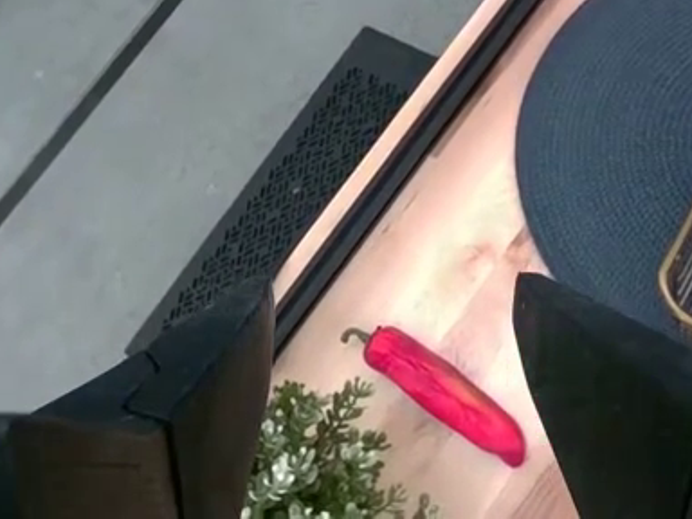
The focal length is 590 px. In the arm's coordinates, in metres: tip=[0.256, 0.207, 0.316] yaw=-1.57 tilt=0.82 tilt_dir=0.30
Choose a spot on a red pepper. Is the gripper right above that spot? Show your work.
Red pepper: pixel (442, 395)
Where the gripper would land: (500, 418)
Error right in the image ≈ -0.035 m
Error up in the image ≈ 0.014 m
Image right, in the arm's axes = (cos(yaw), sin(yaw)) = (cos(-1.57), sin(-1.57)) = (0.001, -1.000)
Image up, in the arm's axes = (-sin(yaw), cos(yaw)) = (1.000, 0.001)
Move = error right · image right + error up · image up = -0.035 · (0.001, -1.000) + 0.014 · (1.000, 0.001) = (0.014, 0.035) m
Target = tip + move = (0.256, 0.207) + (0.014, 0.035) = (0.270, 0.242) m
Length of the move = √(0.014² + 0.035²) = 0.038 m
Lined up (within 0.02 m)? 0.038 ≥ 0.02, so no
